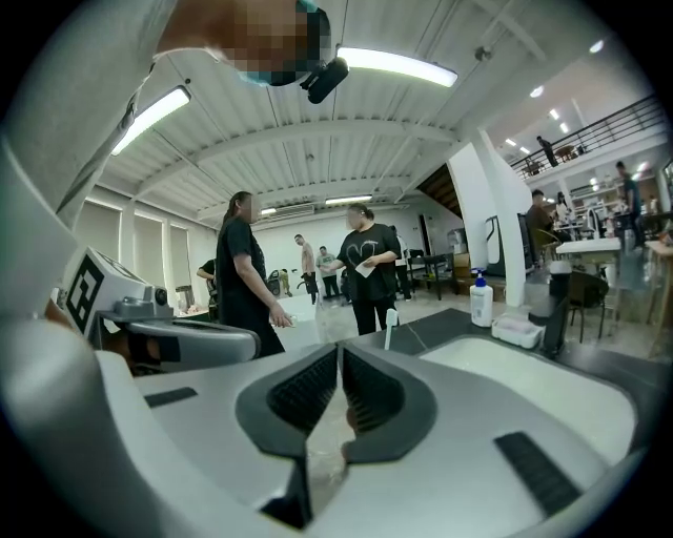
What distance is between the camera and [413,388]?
51 mm

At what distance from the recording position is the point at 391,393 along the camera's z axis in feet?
0.19
